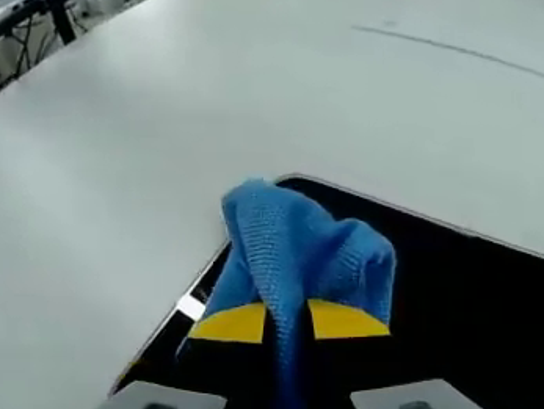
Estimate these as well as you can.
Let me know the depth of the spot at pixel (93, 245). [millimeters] About 174 millimeters from the camera.
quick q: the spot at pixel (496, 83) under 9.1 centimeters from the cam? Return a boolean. false
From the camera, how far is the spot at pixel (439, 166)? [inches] The depth is 7.1 inches.
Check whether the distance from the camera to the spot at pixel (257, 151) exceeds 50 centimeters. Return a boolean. false
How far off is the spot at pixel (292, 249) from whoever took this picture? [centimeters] Looks like 11.8 centimeters.
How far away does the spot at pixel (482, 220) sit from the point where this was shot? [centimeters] Its depth is about 15.2 centimeters.
